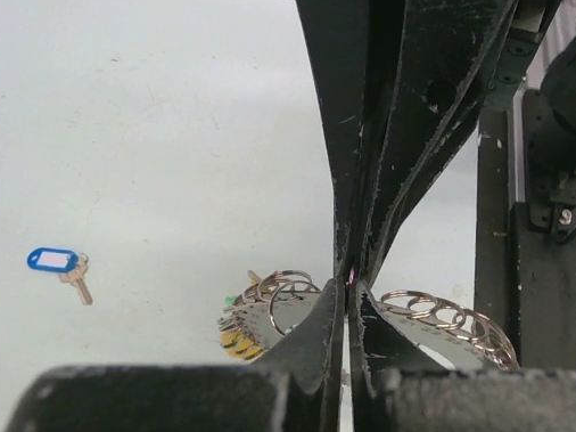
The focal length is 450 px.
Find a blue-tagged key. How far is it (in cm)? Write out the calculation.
Position in the image: (44, 259)
Opposite edges: (27, 259), (77, 259)
Size in the image = 77 - 27 = 50 px
Physical size ≈ 4.9 cm
Distance = focal length · physical size / size in the image = 450 · 4.9 / 50 = 44.1 cm
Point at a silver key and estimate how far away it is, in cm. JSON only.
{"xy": [75, 278], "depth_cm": 41.6}
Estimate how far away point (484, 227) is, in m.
0.470
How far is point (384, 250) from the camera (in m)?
0.155
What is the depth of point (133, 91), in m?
0.535
